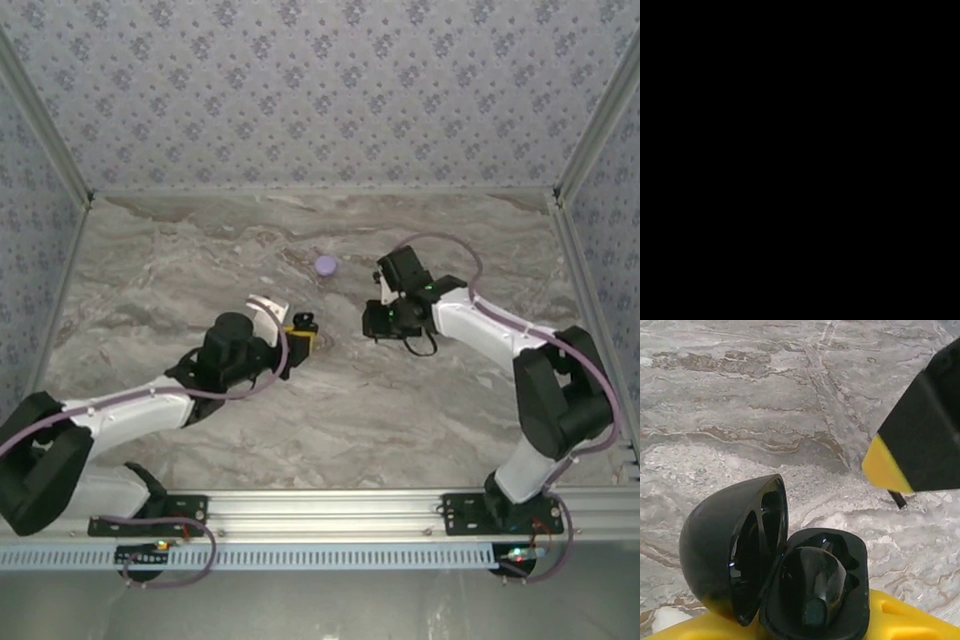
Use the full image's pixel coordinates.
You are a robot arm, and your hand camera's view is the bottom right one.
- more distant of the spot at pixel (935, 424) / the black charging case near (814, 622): The spot at pixel (935, 424).
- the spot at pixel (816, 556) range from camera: 70 mm.
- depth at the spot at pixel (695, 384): 326 mm.
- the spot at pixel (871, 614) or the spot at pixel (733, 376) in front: The spot at pixel (871, 614).
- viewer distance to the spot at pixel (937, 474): 169 mm.
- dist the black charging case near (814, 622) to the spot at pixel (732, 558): 18 mm.
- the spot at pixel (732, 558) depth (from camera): 64 mm.
